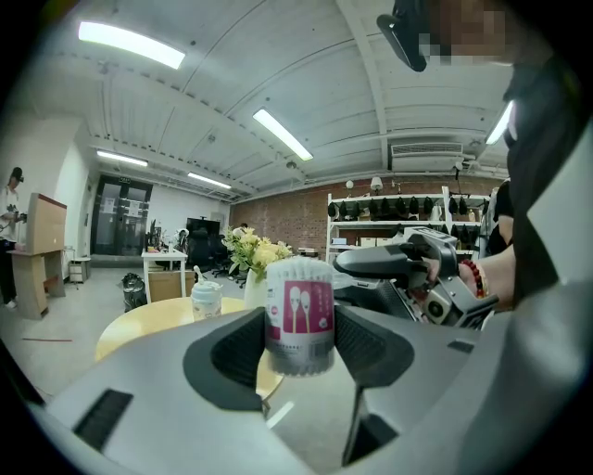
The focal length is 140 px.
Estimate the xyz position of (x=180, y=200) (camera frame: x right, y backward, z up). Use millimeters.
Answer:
(-3698, -3627, 1222)

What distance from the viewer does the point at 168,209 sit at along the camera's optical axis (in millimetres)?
3306

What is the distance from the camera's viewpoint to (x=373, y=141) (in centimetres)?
196.7

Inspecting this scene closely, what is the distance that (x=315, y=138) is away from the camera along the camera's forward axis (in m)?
2.144

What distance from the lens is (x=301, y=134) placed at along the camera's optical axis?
2.050 m

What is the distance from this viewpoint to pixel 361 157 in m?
2.480

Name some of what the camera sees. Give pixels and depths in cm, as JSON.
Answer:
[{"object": "tub", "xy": [299, 315], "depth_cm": 7.5}]

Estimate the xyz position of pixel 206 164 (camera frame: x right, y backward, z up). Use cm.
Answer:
(-227.9, -293.8, 188.8)

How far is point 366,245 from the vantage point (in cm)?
216.4

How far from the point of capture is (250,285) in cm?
37.4

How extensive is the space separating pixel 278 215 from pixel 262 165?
4.658 feet

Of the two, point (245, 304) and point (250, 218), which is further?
point (250, 218)

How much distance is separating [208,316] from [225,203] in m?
5.605

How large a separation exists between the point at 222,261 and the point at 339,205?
324.1cm

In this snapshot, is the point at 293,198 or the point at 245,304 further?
the point at 293,198

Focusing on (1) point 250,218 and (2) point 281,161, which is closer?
(2) point 281,161

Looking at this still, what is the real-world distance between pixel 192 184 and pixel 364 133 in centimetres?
465.7

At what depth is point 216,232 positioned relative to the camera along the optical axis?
4.665 meters
